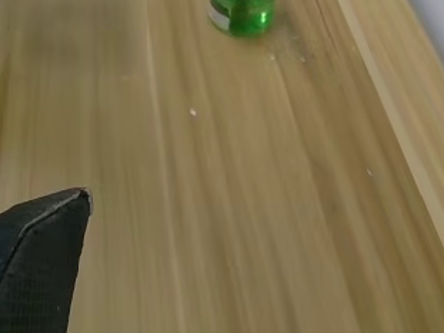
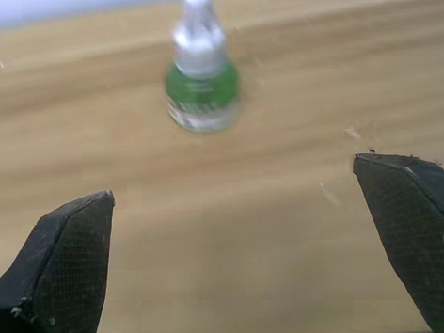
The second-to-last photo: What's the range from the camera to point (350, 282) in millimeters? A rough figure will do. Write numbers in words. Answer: Two hundred ninety-seven millimetres
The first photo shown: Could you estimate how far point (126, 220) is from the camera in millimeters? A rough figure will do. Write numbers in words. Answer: Three hundred nine millimetres
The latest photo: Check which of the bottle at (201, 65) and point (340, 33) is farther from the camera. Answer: Point (340, 33)
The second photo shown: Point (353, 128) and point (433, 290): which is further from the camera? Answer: Point (353, 128)
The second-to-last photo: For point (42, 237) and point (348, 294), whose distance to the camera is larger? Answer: Point (348, 294)
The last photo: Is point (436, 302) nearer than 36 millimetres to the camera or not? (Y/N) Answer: N
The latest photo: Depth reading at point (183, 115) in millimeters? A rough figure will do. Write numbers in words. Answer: Two hundred five millimetres
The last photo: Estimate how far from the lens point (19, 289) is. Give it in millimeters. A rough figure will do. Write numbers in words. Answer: Sixty-one millimetres
